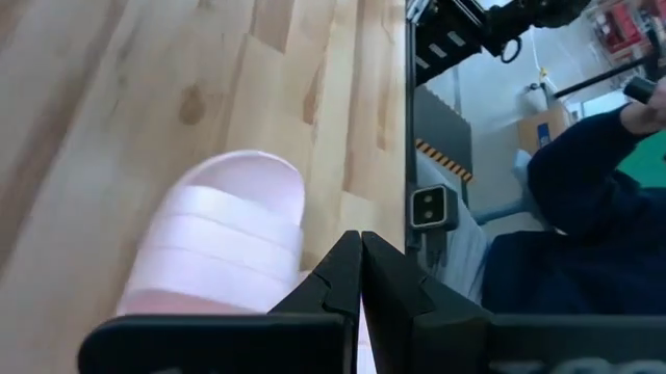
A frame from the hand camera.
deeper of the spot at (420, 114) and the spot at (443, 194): the spot at (420, 114)
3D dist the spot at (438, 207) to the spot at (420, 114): 71 inches
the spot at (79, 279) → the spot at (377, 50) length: 16 inches
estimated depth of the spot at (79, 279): 8 inches
